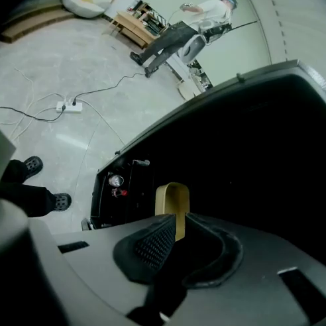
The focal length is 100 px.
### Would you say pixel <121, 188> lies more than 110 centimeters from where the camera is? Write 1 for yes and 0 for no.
0

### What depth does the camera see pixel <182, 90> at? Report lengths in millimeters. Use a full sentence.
From the lens, pixel <182, 90> is about 2010 millimeters away.

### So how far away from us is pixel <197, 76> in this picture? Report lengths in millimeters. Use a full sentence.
The camera is separated from pixel <197, 76> by 2168 millimeters.

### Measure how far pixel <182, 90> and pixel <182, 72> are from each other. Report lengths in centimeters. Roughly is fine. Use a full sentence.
The estimated distance from pixel <182, 72> to pixel <182, 90> is 63 centimeters.

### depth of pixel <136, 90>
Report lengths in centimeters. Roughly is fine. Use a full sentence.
From the lens, pixel <136, 90> is about 121 centimeters away.

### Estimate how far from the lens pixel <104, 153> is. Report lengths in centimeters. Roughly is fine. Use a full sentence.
In this image, the depth of pixel <104, 153> is roughly 84 centimeters.

